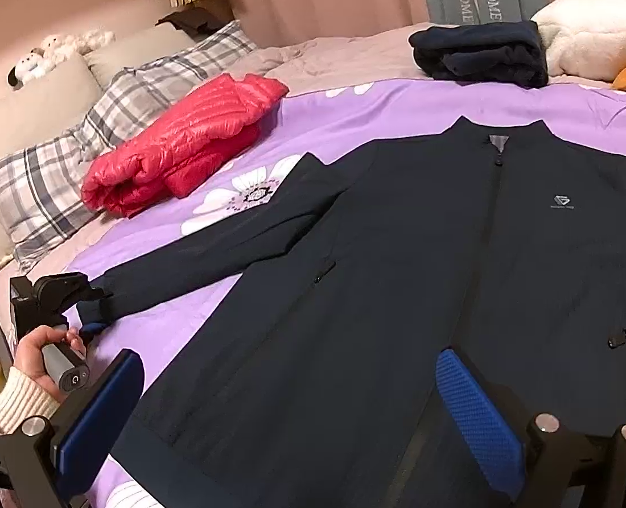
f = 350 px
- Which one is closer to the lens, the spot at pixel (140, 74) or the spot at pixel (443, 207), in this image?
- The spot at pixel (443, 207), by the look of it.
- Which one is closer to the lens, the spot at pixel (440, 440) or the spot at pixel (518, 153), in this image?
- The spot at pixel (440, 440), by the look of it.
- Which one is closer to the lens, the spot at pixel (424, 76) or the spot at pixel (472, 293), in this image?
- The spot at pixel (472, 293), by the look of it.
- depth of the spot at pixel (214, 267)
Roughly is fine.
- Close to 448mm.
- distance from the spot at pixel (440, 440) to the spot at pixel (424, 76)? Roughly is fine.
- roughly 768mm
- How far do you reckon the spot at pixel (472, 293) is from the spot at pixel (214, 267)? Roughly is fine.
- That's roughly 314mm.
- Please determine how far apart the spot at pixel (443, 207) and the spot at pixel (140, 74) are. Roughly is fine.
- 1098mm or so.
